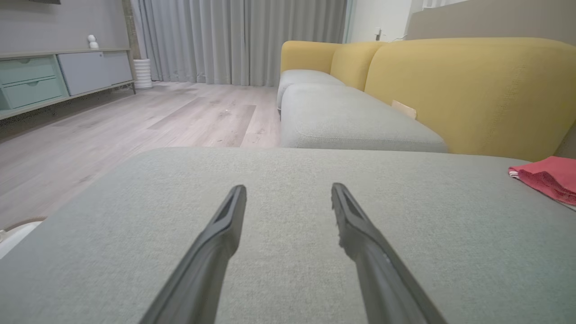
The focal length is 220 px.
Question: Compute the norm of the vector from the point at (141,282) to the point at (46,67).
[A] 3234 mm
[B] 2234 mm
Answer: [B] 2234 mm

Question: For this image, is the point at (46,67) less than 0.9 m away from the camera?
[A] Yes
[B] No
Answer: [B] No

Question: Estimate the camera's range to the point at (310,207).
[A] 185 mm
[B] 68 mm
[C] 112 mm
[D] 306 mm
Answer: [D] 306 mm

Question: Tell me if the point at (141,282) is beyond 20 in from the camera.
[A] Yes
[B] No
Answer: [B] No

